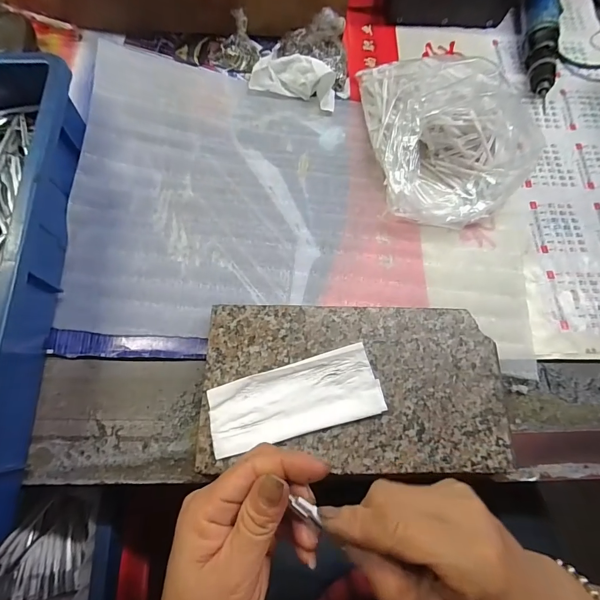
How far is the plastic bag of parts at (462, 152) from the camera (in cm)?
35.9
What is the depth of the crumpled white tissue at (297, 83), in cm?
39.4
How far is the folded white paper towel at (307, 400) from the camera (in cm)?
27.1
